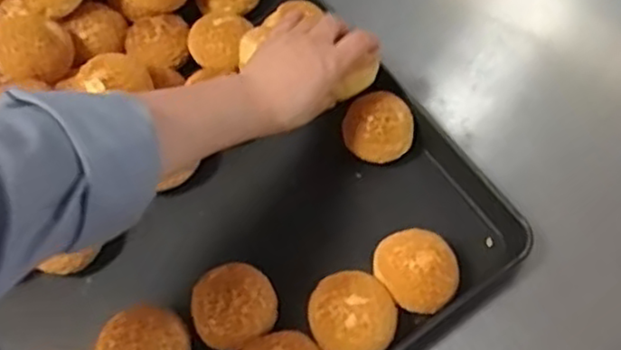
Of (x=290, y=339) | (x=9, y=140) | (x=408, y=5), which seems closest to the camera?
(x=9, y=140)

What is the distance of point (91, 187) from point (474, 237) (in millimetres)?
321

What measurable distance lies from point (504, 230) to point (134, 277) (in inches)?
12.02

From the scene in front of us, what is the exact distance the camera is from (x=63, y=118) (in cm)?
36.5

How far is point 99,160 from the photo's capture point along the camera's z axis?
1.203 feet

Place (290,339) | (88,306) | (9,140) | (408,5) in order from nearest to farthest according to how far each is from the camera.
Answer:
1. (9,140)
2. (290,339)
3. (88,306)
4. (408,5)

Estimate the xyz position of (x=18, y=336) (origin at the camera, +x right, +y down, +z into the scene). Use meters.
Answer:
(-0.221, 0.122, 0.560)

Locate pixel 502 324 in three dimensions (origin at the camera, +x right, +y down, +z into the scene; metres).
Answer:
(0.148, 0.115, 0.528)

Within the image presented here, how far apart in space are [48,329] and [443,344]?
1.006 ft

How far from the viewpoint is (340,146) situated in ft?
1.990

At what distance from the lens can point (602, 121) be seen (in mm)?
858

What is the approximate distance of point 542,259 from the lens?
0.551m

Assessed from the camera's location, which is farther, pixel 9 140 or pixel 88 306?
pixel 88 306

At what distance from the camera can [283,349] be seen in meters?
0.493

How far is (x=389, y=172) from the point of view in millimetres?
601

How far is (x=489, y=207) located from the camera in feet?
1.861

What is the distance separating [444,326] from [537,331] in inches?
2.82

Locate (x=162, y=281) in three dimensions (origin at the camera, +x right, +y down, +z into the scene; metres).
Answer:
(-0.121, 0.087, 0.590)

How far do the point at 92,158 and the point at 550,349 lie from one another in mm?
354

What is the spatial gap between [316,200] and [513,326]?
19.5 centimetres

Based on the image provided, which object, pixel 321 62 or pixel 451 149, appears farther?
pixel 451 149

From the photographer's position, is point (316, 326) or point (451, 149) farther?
point (451, 149)

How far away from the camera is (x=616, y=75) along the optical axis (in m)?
0.807
